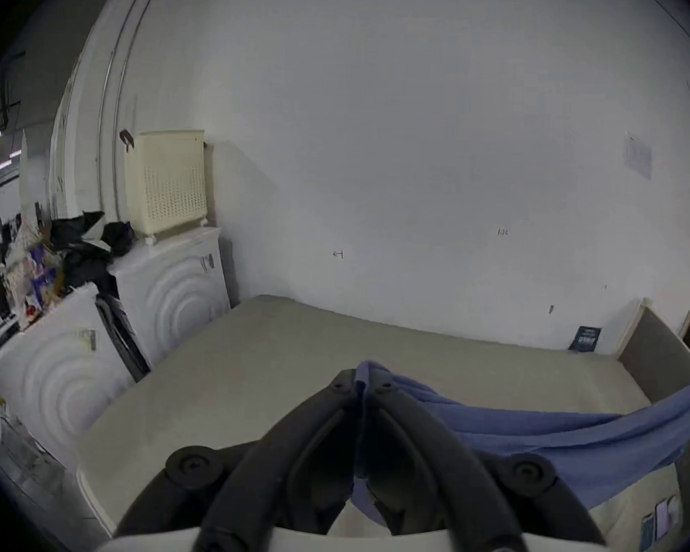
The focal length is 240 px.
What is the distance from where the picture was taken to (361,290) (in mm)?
1029

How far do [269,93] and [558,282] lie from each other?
1.497 meters

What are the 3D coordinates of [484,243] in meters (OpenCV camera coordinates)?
(0.521, -0.124, 0.777)

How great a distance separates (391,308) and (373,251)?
262 mm

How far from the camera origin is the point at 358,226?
3.049ft

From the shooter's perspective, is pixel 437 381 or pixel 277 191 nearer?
pixel 437 381

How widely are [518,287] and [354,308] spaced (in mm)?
723

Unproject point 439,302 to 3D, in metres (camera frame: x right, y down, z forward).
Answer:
(0.391, 0.110, 0.922)

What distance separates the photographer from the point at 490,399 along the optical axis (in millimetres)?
603

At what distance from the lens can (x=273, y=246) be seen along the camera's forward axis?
1.112 meters

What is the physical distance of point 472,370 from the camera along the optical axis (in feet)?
2.397

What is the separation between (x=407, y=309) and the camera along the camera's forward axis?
98.3cm

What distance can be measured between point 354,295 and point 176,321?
81.1cm

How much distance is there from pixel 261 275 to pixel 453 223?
0.953 meters

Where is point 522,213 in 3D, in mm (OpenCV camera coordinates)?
(647, -233, 685)

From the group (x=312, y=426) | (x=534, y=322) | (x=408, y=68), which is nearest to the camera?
(x=312, y=426)

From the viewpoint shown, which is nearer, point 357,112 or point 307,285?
point 357,112

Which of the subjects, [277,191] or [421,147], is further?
[277,191]

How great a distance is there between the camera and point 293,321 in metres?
0.988

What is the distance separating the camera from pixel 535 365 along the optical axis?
0.703 m

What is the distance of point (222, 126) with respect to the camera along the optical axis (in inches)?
37.84

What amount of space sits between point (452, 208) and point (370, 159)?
0.355m

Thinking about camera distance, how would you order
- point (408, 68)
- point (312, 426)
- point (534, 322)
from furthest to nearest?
point (534, 322)
point (408, 68)
point (312, 426)
